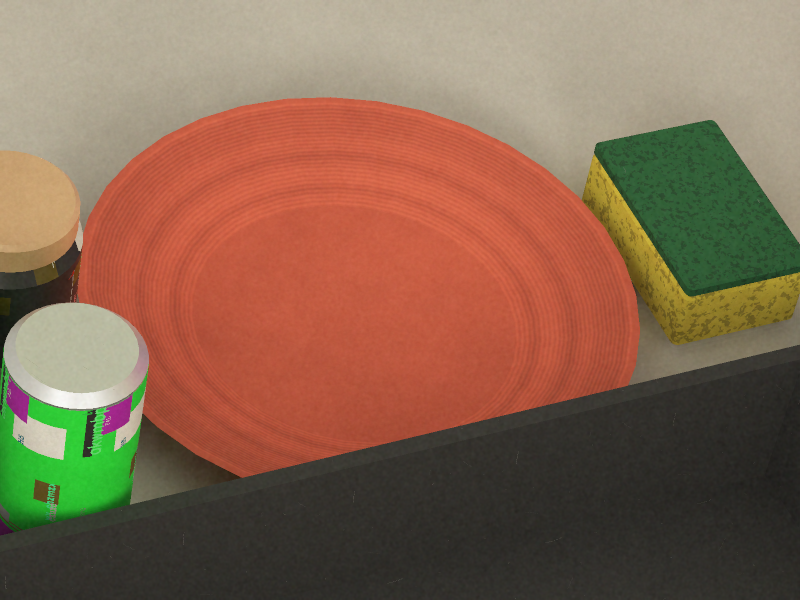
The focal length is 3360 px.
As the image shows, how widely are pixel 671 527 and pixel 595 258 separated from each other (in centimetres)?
14.0

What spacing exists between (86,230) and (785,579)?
1.077ft

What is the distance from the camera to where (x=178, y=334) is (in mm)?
1409

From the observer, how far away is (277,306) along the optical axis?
1433 millimetres

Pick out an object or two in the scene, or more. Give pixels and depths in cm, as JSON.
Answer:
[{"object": "sponge", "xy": [694, 231], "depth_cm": 145.4}, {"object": "plate", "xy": [351, 281], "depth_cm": 145.0}]

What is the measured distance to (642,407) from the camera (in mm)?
1334

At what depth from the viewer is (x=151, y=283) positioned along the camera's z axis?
4.668ft

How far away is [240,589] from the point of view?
1.308 metres

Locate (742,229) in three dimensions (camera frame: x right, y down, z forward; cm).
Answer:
(14.9, -3.1, 146.0)

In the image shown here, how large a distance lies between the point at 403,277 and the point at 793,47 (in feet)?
0.872

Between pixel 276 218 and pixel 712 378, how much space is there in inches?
9.08

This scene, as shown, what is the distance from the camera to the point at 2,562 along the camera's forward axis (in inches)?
48.50

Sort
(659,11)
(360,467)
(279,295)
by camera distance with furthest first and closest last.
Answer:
(659,11) → (279,295) → (360,467)

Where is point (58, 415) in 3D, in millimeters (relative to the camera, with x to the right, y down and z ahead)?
(-123, 42, 1210)

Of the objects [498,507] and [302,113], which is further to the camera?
[302,113]

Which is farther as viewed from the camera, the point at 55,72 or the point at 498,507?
the point at 55,72

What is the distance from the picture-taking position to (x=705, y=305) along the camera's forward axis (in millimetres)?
1442

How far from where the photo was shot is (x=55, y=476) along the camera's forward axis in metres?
1.233
